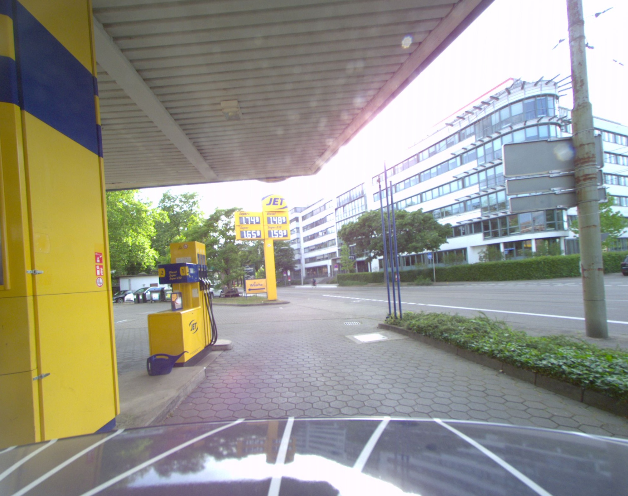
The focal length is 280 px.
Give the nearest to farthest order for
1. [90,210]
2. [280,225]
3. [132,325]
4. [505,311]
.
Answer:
[90,210]
[505,311]
[132,325]
[280,225]

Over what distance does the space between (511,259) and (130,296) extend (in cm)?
4033

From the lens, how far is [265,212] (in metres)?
20.9

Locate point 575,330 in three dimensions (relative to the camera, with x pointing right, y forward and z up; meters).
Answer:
(7.01, 8.07, -2.28)

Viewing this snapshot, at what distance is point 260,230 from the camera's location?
67.7ft

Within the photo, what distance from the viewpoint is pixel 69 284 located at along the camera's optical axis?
2.16 meters

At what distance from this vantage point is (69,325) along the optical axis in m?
2.10

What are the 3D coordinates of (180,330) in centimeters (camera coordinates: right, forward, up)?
(-219, 436, -135)

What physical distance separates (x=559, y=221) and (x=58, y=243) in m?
42.4

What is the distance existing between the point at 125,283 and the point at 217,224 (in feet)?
55.5

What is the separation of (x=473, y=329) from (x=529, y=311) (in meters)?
7.42

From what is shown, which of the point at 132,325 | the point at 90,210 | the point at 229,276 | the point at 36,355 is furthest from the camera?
the point at 229,276

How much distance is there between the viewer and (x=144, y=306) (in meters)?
22.7

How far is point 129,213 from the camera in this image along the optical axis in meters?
36.1

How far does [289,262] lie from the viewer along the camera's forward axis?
65274 millimetres

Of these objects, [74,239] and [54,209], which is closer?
[54,209]

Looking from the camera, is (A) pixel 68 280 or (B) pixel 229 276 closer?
(A) pixel 68 280

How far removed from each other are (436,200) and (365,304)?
3167 centimetres

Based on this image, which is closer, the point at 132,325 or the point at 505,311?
the point at 505,311

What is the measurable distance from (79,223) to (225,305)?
59.5 feet

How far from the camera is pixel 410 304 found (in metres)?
15.8

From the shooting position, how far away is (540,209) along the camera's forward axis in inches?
269

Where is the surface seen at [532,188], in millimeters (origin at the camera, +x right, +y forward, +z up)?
(4743, 6798, 1263)
